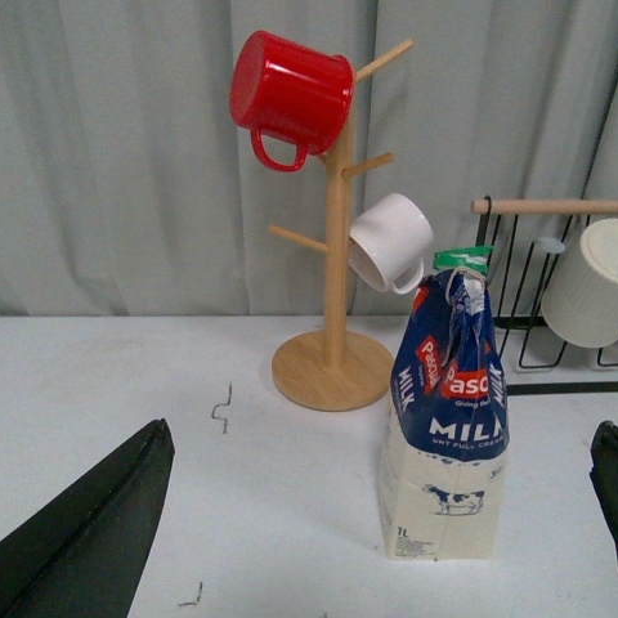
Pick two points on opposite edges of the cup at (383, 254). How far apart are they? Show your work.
True size: about 8.0 cm
Edge pixels: (361, 277), (423, 215)
Size in the image = sqrt((423 - 361)^2 + (277 - 215)^2) = 88 px
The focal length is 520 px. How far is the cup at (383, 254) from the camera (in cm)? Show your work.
Distance from the camera = focal length * true size / size in the image = 520 * 8.0 / 88 = 47.3 cm
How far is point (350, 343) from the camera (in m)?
0.547
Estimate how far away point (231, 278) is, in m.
0.573
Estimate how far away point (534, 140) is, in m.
0.500
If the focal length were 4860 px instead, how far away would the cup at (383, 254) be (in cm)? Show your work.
Distance from the camera = focal length * true size / size in the image = 4860 * 8.0 / 88 = 441.8 cm
